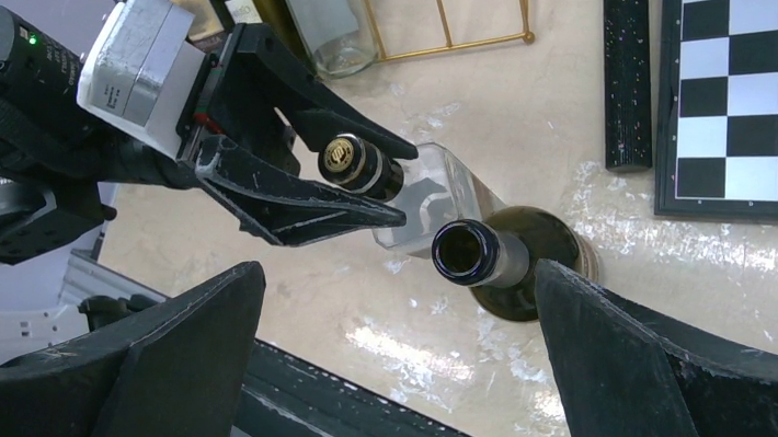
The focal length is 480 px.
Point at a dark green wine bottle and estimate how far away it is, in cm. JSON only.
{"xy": [489, 253], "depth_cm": 19.8}
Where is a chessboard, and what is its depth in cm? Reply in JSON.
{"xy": [757, 150], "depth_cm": 38.3}
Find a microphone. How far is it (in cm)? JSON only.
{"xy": [621, 94], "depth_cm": 42.6}
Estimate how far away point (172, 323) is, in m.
0.092
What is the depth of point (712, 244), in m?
0.405
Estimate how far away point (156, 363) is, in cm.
8.4
